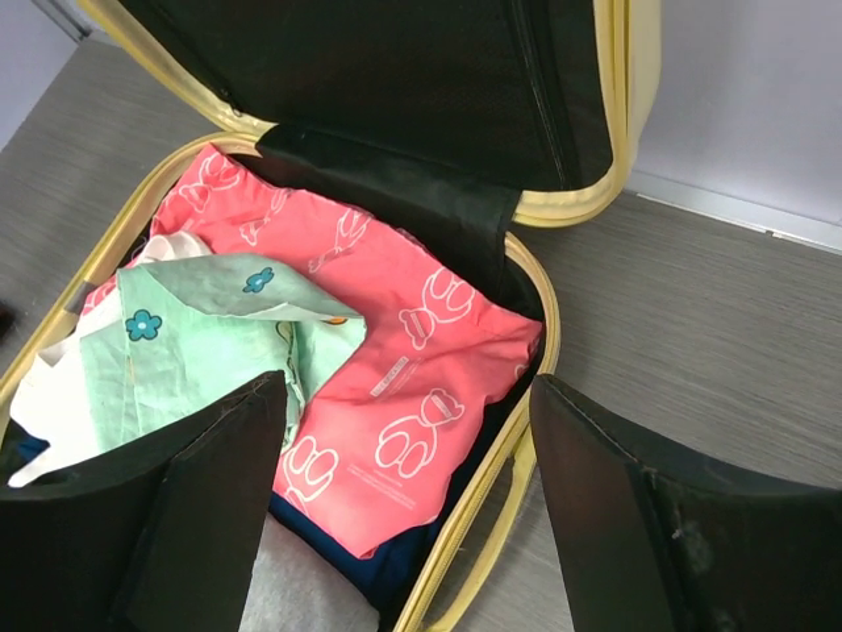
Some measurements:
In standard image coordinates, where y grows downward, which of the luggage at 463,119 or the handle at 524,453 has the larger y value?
the handle
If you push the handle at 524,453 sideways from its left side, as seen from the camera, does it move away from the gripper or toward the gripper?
away from the gripper
